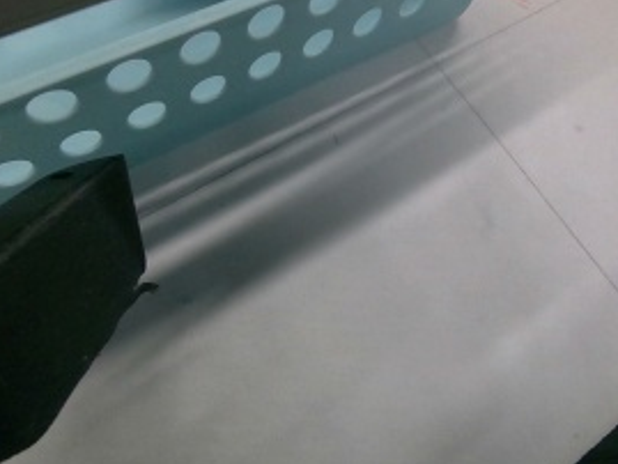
Depth of the blue basket at pixel [212, 49] from the viewer? I need it in millimeters. Just the number. 103
For this photo, is the surface at [136, 90] or the surface at [609, 17] closer to the camera? surface at [136, 90]
Where along the depth axis is the surface at [329, 164], counting from the camera? I need it in millimeters. Just the number. 136
Need the closer of the surface at [5, 290] and the surface at [609, 343] to the camera. surface at [5, 290]
How far into the scene is the surface at [240, 455], counting from the camera? I need it in millimeters. Just the number. 112
How much is the distance from the blue basket at pixel [212, 49] to the surface at [329, 164]? I need it in millimeters. Just the number. 46
How far into the scene is the surface at [35, 178], counting from the camera? I need it in millimeters. Just the number. 104
